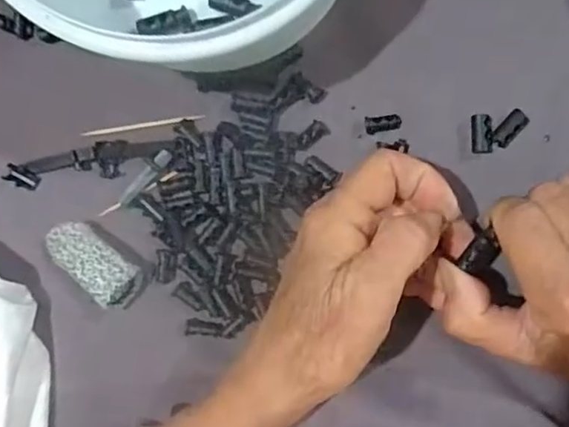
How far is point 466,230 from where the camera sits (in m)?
0.259

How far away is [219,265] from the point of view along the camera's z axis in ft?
0.956

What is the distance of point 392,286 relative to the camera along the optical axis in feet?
0.711

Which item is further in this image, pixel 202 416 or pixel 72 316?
pixel 72 316

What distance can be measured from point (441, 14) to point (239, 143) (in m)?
0.116

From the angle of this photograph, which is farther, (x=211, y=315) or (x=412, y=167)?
(x=211, y=315)

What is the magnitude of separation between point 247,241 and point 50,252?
9.4 centimetres

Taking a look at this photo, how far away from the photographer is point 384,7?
0.283m

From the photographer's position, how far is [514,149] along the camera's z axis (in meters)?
0.276

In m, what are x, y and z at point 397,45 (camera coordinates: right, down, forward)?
(0.056, -0.081, 0.282)

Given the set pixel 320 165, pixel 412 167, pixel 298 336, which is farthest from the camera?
pixel 320 165

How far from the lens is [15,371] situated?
290mm

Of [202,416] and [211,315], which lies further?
[211,315]

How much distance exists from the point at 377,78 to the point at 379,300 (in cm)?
12.1

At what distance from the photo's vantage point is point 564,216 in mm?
221

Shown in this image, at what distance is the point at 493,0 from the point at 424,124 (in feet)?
0.222

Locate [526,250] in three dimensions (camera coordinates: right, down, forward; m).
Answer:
(0.097, 0.014, 0.216)

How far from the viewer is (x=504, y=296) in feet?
0.777

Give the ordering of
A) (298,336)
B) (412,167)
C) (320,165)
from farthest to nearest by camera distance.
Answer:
(320,165), (412,167), (298,336)

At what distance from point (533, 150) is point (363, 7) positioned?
0.108 metres

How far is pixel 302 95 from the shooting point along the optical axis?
286 mm

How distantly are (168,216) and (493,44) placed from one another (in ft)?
0.592

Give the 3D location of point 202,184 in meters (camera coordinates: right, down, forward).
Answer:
(-0.038, -0.013, 0.292)
